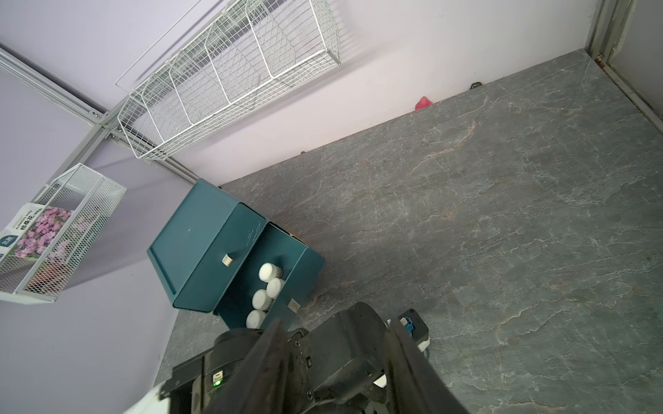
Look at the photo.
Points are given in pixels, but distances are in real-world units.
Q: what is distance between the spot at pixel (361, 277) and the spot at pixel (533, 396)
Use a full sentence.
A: From the spot at pixel (361, 277) to the spot at pixel (533, 396) it is 11.1 inches.
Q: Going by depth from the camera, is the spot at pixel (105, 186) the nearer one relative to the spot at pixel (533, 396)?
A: No.
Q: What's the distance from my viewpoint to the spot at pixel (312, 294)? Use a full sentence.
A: The distance from the camera to the spot at pixel (312, 294) is 20.1 inches.
